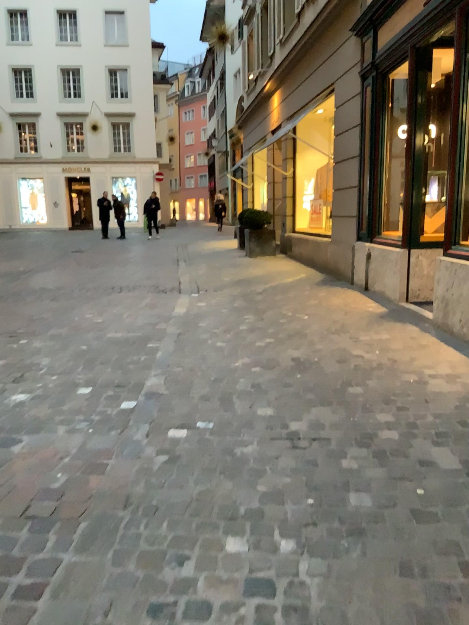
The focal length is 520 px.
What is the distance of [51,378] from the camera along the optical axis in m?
3.63

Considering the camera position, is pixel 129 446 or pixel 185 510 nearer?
pixel 185 510

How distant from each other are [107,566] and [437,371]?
2.66 metres

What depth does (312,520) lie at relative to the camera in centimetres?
202

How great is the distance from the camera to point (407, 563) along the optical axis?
5.79 ft

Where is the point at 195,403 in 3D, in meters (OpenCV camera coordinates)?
(-0.23, 0.59, 3.18)

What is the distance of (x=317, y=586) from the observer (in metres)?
1.67

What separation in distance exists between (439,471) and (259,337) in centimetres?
243

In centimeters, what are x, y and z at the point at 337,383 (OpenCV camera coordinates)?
(69, 52, 348)

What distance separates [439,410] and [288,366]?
118 centimetres

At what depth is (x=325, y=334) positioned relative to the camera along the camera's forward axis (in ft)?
15.3

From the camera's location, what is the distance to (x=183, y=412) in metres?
3.03

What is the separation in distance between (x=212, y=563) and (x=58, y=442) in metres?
1.24

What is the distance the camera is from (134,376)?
3643 mm

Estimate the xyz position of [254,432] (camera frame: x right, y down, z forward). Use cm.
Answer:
(11, 68, 279)

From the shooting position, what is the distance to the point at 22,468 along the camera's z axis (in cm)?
241

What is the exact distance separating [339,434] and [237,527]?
0.95 metres

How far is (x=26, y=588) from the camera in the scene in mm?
1674

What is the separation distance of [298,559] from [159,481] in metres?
0.75
